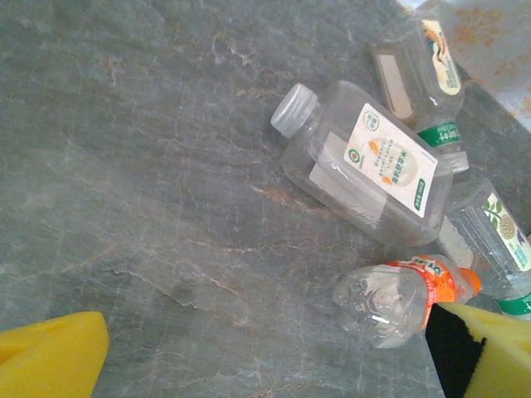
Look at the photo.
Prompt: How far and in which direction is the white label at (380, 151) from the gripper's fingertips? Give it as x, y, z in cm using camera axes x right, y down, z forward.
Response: [9.4, -7.3, 16.6]

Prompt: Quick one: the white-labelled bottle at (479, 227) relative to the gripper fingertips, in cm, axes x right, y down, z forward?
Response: [19.5, -1.0, 19.7]

